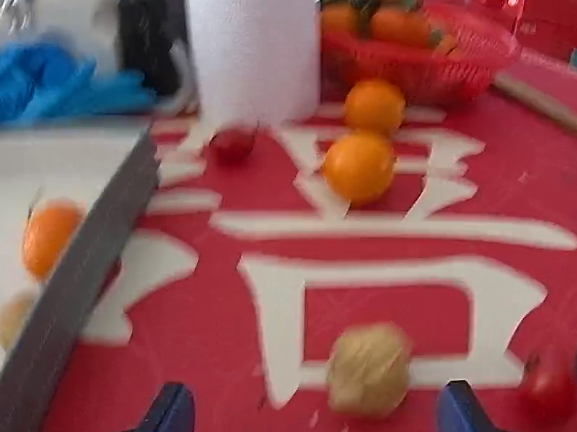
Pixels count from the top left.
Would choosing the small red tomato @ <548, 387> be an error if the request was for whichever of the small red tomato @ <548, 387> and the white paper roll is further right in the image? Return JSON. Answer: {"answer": "no"}
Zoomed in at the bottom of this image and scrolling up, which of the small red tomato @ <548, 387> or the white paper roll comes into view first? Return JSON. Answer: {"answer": "the small red tomato"}
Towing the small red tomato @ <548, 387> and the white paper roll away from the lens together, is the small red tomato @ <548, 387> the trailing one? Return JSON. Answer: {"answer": "yes"}
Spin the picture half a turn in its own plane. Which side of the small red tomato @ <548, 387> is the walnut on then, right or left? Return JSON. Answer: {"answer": "right"}
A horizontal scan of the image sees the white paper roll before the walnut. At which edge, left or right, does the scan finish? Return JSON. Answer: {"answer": "right"}
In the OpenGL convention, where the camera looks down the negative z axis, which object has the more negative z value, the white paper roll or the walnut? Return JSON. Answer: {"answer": "the white paper roll"}
